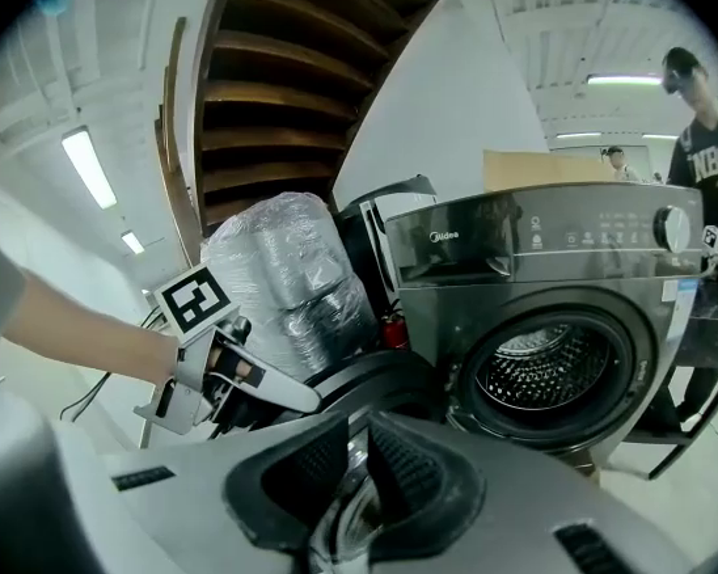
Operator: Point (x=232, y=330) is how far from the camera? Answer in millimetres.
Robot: About 169 millimetres
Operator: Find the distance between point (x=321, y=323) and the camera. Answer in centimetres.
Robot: About 74.8 centimetres
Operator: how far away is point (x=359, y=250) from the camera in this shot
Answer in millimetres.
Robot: About 1298 millimetres
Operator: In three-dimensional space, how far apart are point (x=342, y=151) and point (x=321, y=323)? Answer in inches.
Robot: About 62.5 inches
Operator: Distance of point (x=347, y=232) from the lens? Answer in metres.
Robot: About 1.316 metres
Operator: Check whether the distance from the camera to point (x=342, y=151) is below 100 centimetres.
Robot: No
